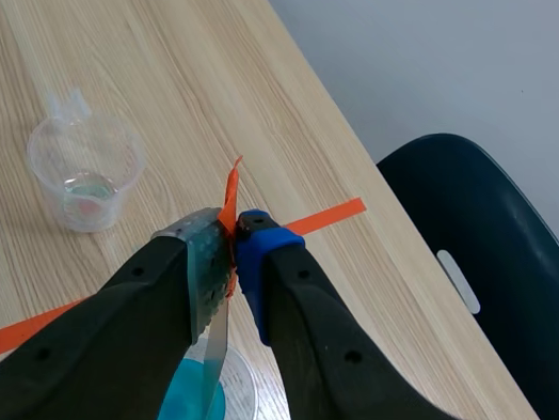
Pixel x=528, y=173 is it farther from camera than pixel x=214, y=201? Yes or no?
Answer:
yes
Depth reading at pixel x=260, y=74, in mm?
Answer:
615
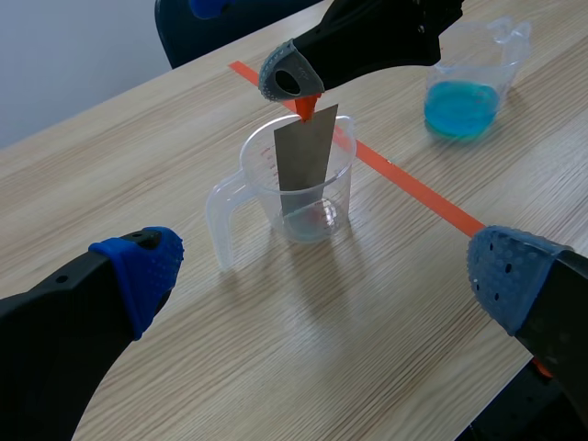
Pixel x=36, y=349 is it farther from camera than pixel x=197, y=354? Yes or no?
Answer:
no
Depth reading at pixel x=120, y=24, in mm?
Answer:
1050
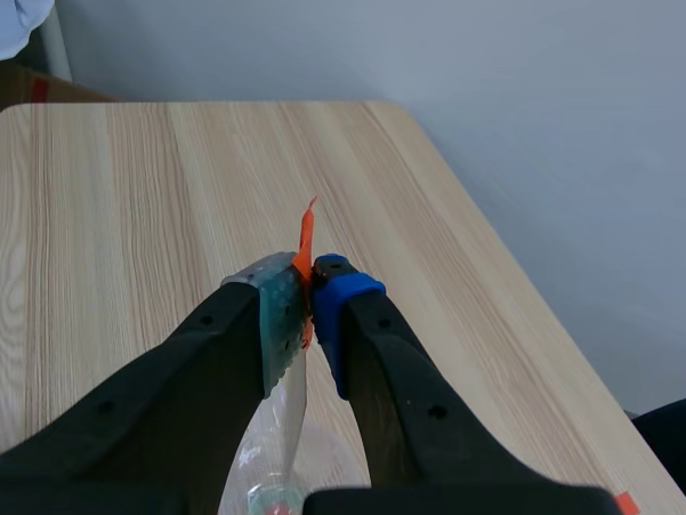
Pixel x=241, y=86 is it farther from camera than pixel x=435, y=276? Yes or no?
Answer:
yes
Depth reading at pixel x=408, y=15, in mm?
Answer:
675
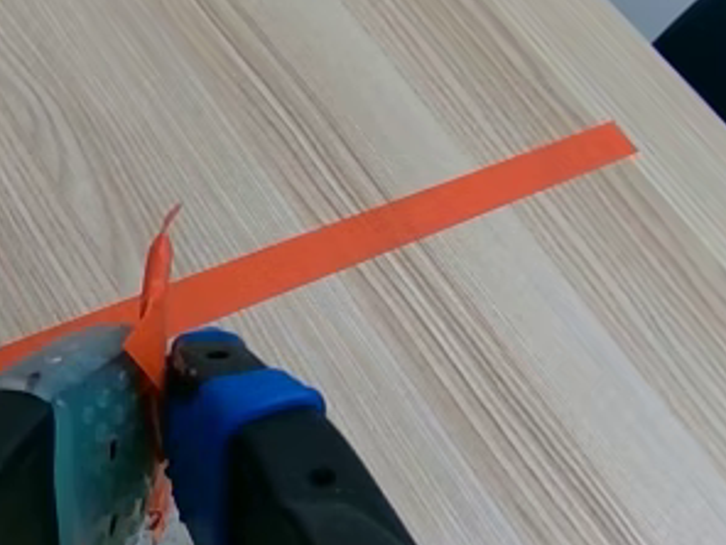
Pixel x=486, y=504 is it farther from camera than pixel x=398, y=38? Yes or no?
Answer:
no
Depth reading at pixel x=486, y=369, in mm?
Answer:
371
